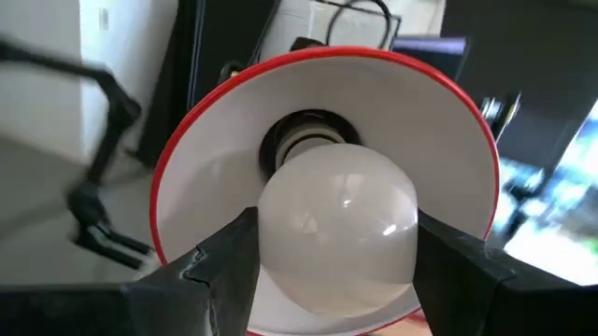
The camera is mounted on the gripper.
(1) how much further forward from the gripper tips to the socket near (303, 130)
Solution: 3.4 centimeters
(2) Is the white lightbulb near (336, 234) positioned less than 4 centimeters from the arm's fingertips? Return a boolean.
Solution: true
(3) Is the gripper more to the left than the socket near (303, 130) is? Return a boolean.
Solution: false
